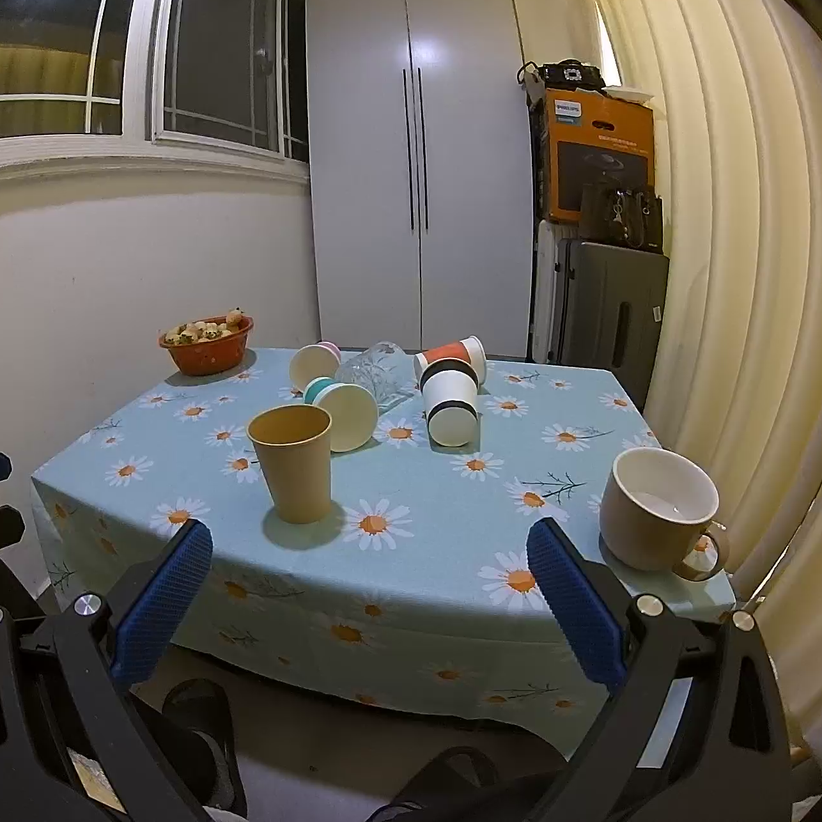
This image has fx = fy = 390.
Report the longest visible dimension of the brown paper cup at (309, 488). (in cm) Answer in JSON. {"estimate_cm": 10.4}
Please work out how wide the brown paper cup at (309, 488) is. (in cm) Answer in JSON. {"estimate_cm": 5.6}
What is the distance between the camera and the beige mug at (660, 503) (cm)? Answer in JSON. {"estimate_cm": 27.5}
